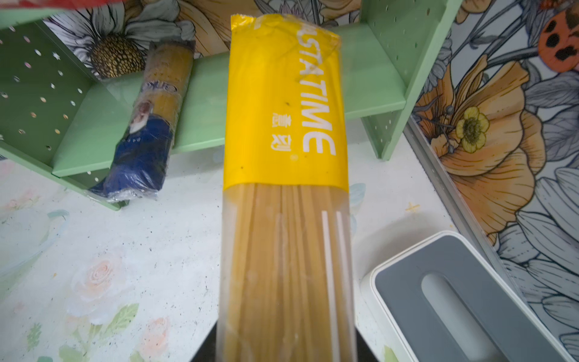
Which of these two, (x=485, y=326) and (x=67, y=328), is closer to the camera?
(x=485, y=326)

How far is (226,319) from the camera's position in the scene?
0.204 feet

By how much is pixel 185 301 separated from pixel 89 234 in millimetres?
243

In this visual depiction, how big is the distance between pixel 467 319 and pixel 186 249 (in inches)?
14.62

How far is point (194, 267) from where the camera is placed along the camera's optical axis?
1.051 ft

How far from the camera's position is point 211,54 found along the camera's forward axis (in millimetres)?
412

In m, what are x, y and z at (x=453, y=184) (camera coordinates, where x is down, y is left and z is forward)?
(-0.013, -0.310, 0.370)

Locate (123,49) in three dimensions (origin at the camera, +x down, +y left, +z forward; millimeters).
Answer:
(-253, 304, 385)

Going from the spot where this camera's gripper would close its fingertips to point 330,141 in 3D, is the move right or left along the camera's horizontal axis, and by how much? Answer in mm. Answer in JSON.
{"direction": "right", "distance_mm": 25}

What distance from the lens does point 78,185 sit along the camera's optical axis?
31.0cm

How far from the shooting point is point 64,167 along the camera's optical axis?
27.9 cm

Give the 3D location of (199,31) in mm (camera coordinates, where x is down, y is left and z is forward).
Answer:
(-280, 158, 380)

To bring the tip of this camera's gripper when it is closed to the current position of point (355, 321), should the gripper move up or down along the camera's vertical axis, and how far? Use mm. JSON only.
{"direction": "down", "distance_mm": 104}

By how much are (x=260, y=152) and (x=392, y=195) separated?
0.969ft

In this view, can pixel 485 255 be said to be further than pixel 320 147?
Yes

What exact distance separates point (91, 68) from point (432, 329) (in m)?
0.669

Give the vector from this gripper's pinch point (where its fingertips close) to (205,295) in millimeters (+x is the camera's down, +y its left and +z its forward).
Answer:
(92, 114, 204)

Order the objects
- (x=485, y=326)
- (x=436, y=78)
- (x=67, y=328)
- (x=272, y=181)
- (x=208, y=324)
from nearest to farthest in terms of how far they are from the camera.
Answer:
(x=272, y=181) → (x=485, y=326) → (x=208, y=324) → (x=67, y=328) → (x=436, y=78)

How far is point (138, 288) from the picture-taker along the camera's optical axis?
0.317m

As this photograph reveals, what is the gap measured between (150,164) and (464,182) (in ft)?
1.544

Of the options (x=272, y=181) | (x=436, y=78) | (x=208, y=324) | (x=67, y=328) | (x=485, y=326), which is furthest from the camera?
(x=436, y=78)

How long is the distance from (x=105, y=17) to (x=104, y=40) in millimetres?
38

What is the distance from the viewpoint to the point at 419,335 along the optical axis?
0.199 meters

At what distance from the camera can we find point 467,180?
0.339 m

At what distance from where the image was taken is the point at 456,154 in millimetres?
352

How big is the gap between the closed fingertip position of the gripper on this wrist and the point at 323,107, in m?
0.099
